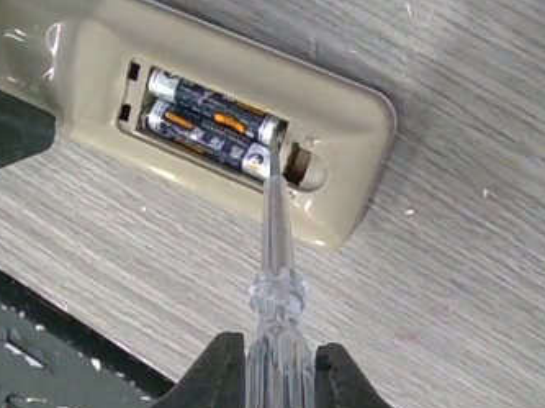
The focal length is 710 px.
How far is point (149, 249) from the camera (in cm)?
25.5
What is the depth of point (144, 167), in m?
0.220
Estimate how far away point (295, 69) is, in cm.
19.9
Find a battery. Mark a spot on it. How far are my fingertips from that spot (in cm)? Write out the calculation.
Where the fingertips would meet: at (278, 356), depth ≈ 14.9 cm
Battery: at (185, 94), depth ≈ 20.7 cm
Forward = object depth - fingertip depth = 20.7 - 14.9 = 5.8 cm
Right of the fingertips ≈ -2.9 cm
Down from the fingertips ≈ -7.0 cm
Distance = sqrt(forward^2 + right^2 + down^2) = sqrt(5.8^2 + (-2.9)^2 + (-7.0)^2) = 9.5 cm
